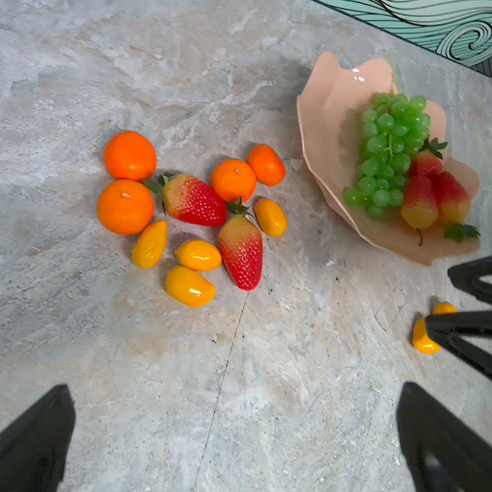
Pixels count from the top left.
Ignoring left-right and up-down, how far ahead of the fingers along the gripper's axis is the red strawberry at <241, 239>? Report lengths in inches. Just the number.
7.2

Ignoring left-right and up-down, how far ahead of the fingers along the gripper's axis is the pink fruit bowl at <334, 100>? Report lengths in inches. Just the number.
14.2

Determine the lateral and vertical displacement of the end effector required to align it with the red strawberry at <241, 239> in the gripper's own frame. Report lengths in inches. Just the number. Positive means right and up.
[0.3, -2.6]

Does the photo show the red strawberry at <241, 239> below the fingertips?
no

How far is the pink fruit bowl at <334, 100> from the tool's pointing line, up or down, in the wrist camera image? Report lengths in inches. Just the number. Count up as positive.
0.4

